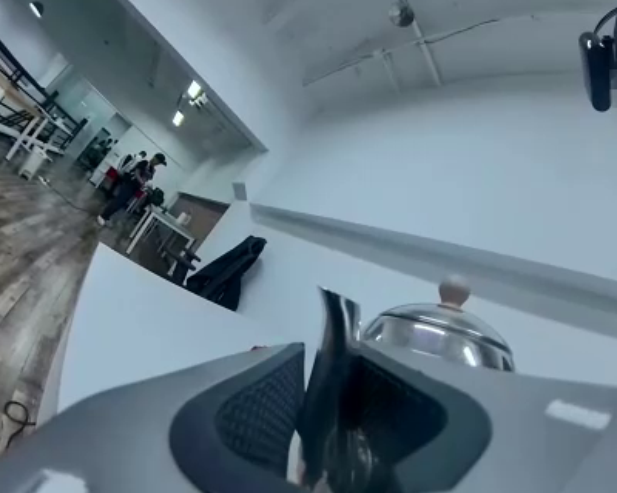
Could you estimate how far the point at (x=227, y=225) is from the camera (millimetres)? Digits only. 2514
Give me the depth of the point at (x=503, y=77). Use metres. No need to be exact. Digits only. 1.15
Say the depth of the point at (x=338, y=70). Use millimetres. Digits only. 2054
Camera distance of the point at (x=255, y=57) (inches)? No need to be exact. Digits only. 84
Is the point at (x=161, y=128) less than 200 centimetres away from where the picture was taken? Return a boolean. False
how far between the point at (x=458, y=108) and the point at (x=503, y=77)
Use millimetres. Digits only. 528
